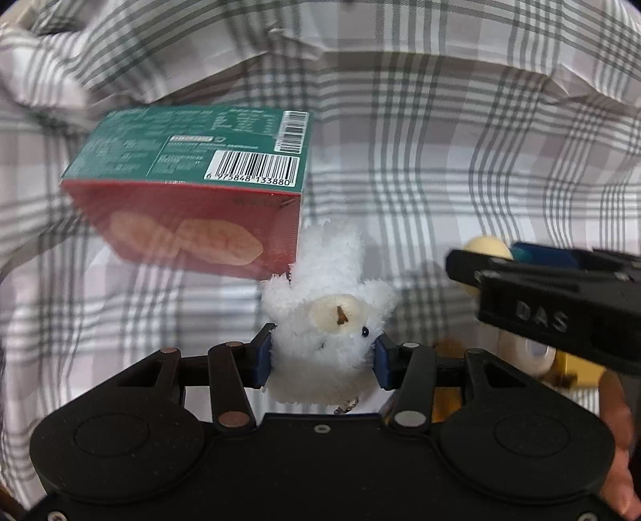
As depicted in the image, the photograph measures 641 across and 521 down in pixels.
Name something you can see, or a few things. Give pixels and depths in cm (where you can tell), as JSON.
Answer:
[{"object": "yellow block", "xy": [577, 371]}, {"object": "white plush bunny", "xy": [327, 321], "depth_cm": 12.1}, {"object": "plaid cloth", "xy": [441, 168], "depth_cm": 24.1}]

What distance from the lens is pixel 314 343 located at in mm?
121

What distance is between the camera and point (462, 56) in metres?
0.148

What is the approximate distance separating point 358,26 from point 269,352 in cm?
18.6

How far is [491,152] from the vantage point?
220 millimetres

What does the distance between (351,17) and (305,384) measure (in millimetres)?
200

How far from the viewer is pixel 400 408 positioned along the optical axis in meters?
0.063

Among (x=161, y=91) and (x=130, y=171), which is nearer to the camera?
(x=130, y=171)

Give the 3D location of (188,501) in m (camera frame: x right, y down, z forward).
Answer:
(-0.023, 0.041, 0.035)

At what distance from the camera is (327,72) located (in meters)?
0.167

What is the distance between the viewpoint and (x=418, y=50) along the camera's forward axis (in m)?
0.149

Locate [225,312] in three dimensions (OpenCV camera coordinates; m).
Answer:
(-0.064, 0.034, 0.187)

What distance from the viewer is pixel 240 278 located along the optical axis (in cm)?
19.4

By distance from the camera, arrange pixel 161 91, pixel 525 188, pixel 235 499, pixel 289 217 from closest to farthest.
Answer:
pixel 235 499 < pixel 289 217 < pixel 161 91 < pixel 525 188

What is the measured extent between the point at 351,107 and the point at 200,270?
0.155m

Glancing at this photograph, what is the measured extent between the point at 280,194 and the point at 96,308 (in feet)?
0.553

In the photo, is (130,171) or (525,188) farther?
(525,188)

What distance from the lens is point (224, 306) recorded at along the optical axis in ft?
0.617
